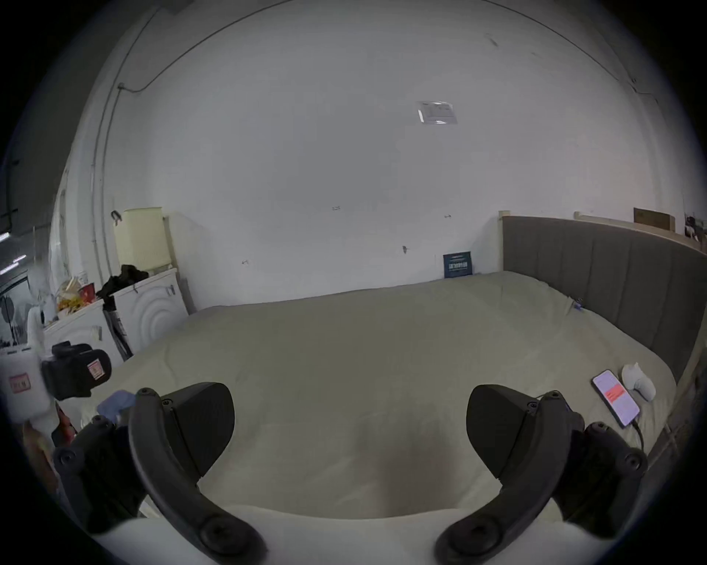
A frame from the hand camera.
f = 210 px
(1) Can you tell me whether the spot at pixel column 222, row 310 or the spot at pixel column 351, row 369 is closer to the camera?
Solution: the spot at pixel column 351, row 369
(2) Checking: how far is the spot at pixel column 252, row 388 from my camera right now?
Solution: 46.8 centimetres
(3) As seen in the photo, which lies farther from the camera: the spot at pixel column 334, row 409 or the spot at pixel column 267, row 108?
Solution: the spot at pixel column 267, row 108
